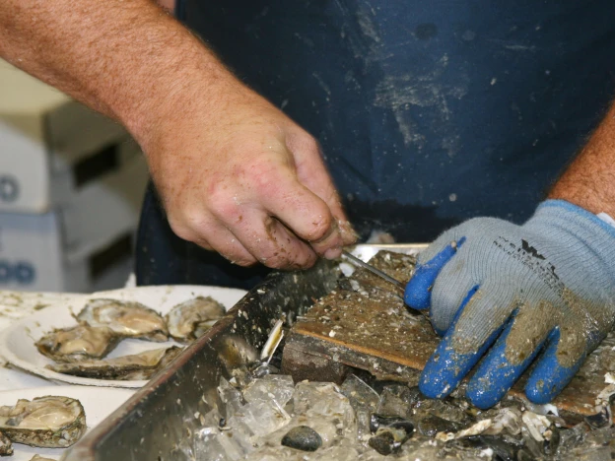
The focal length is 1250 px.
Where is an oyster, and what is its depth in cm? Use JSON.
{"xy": [120, 365], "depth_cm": 99.6}
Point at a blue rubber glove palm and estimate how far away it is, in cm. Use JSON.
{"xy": [519, 298], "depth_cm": 84.4}
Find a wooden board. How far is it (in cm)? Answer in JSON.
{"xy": [413, 341], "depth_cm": 88.7}
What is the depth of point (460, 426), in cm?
81.5
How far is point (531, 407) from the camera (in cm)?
82.0
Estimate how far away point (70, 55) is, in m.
1.01
